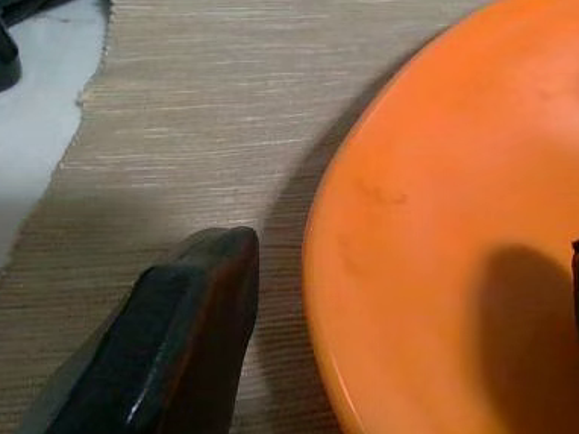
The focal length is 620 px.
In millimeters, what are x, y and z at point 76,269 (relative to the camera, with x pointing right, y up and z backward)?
(-42, -10, -128)

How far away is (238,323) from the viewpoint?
0.089 m

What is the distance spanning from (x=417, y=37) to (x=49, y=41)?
0.386 ft

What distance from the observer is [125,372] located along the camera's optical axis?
6.6cm

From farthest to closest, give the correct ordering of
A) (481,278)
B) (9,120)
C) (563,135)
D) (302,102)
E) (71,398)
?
(9,120), (302,102), (563,135), (481,278), (71,398)

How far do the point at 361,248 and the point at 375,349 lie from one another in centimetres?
1.8

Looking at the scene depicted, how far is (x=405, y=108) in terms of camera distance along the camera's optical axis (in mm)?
122

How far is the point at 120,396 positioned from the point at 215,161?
0.082 m

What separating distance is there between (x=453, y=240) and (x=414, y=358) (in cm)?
2.8

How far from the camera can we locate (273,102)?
0.152 m

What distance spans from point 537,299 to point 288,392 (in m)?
0.046

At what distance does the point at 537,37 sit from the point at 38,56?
149 millimetres

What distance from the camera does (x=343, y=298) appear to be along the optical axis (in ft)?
0.306

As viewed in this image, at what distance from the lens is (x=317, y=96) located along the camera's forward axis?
0.151 metres

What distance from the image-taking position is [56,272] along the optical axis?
12.9cm

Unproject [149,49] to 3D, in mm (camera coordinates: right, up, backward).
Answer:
(-39, 47, -177)

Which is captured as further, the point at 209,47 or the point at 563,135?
the point at 209,47

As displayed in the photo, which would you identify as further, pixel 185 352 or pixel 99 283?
pixel 99 283

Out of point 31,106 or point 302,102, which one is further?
point 31,106

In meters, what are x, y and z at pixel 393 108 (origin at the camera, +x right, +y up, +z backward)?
(0.021, 0.021, -0.121)

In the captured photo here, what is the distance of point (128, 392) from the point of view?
0.209 feet

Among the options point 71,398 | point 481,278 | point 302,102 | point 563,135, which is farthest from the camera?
point 302,102

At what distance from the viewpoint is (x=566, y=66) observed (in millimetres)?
132
